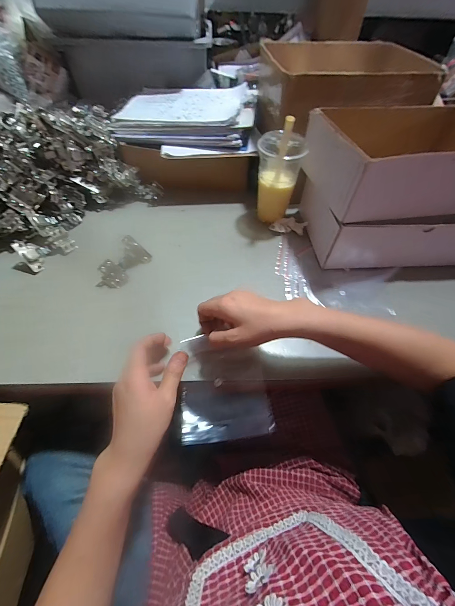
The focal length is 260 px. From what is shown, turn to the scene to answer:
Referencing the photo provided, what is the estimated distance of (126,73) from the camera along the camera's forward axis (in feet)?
2.266

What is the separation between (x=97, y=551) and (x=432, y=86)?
33.68 inches

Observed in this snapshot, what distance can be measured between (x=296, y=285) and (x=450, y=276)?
1.117 feet

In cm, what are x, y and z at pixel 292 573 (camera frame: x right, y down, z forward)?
(5.7, 23.9, 23.0)

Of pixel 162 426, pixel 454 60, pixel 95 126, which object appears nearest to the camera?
pixel 162 426

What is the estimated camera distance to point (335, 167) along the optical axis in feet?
1.392

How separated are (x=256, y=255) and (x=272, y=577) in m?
0.450

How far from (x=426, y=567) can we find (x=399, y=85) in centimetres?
70.4

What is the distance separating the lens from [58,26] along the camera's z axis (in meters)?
0.593

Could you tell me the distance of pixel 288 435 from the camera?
474mm

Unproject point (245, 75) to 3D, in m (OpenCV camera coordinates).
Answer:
(0.051, -0.638, 0.732)

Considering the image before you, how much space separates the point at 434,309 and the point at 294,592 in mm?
498

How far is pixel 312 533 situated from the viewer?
26.2 centimetres

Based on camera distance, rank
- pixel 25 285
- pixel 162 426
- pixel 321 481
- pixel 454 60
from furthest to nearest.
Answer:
1. pixel 454 60
2. pixel 25 285
3. pixel 321 481
4. pixel 162 426

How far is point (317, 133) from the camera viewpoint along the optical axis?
452 mm

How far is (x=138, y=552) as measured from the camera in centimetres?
40.6

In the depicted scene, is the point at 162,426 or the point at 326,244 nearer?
the point at 162,426

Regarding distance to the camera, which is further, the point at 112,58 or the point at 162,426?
the point at 112,58

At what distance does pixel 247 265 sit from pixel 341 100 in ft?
1.116

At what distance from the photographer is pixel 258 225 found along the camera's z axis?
22.75 inches

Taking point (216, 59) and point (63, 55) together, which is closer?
point (63, 55)

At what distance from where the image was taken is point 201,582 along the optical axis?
10.62 inches

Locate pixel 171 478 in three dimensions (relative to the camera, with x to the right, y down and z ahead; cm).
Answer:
(-10.5, 33.2, 49.4)
